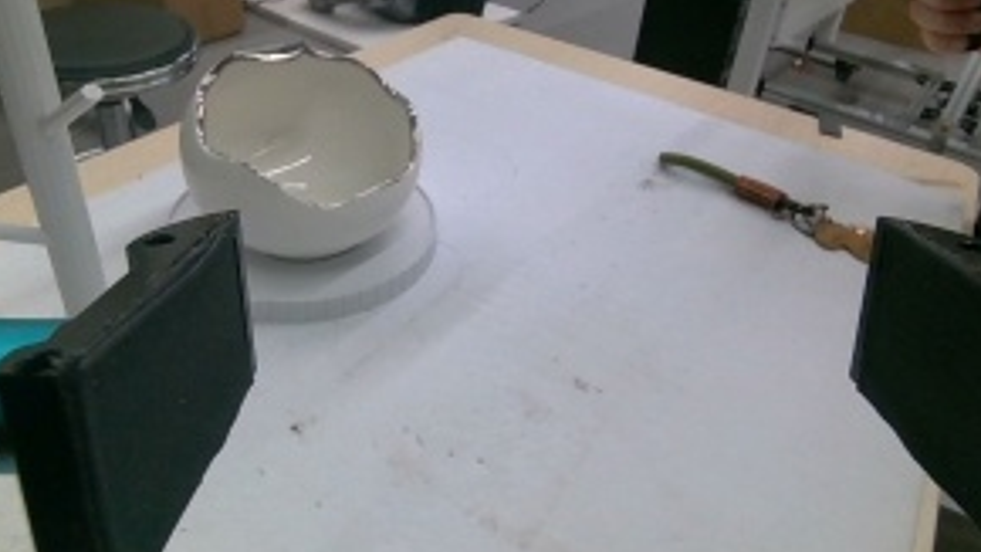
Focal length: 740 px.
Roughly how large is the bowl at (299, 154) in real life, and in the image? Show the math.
Physical size ≈ 13.1 cm
Edge pixels: (180, 152), (417, 152)
Size in pixels = 417 − 180 = 237 px
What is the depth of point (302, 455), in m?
0.339
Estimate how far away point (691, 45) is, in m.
2.266
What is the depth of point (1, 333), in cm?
7.3
